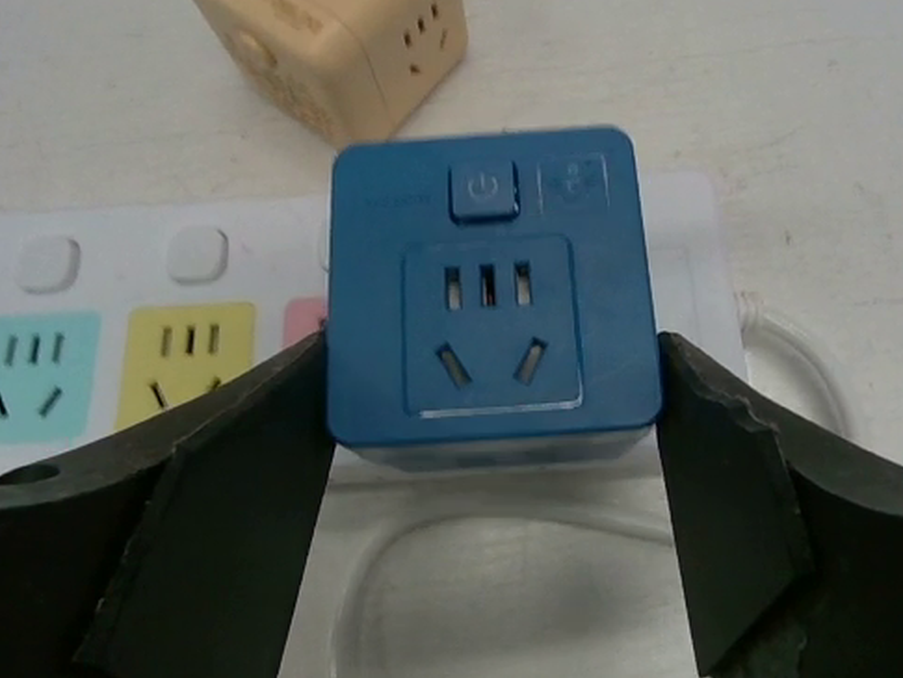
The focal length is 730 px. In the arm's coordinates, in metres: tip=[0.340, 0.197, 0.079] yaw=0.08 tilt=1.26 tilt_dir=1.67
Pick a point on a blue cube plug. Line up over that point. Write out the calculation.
Blue cube plug: at (495, 337)
Going straight down, the gripper lands at: (499, 349)
Offset right in the picture: about 0.002 m
Offset up in the picture: about -0.004 m
Picture right, in the arm's axes = (cos(yaw), sin(yaw)) = (cos(0.08), sin(0.08)) = (0.997, 0.080)
Picture up, in the arm's axes = (-sin(yaw), cos(yaw)) = (-0.080, 0.997)
Move = offset right * picture right + offset up * picture up = 0.002 * (0.997, 0.080) + (-0.004) * (-0.080, 0.997) = (0.002, -0.004) m
New position = tip + move = (0.340, 0.197) + (0.002, -0.004) = (0.342, 0.193) m
Distance to move = sqrt(0.002^2 + (-0.004)^2) = 0.004 m
Lined up before moving (within 0.02 m)? 0.004 < 0.02, so yes
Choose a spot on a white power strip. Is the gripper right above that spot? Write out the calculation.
White power strip: at (43, 296)
Going straight down, the gripper lands at: (499, 349)
Offset right in the picture: about -0.127 m
Offset up in the picture: about 0.024 m
Picture right, in the arm's axes = (cos(yaw), sin(yaw)) = (cos(0.08), sin(0.08)) = (0.997, 0.080)
Picture up, in the arm's axes = (-sin(yaw), cos(yaw)) = (-0.080, 0.997)
Move = offset right * picture right + offset up * picture up = -0.127 * (0.997, 0.080) + 0.024 * (-0.080, 0.997) = (-0.129, 0.014) m
New position = tip + move = (0.340, 0.197) + (-0.129, 0.014) = (0.211, 0.211) m
Distance to move = sqrt((-0.129)^2 + 0.014^2) = 0.130 m
Lined up (within 0.02 m)? 0.130 >= 0.02, so no
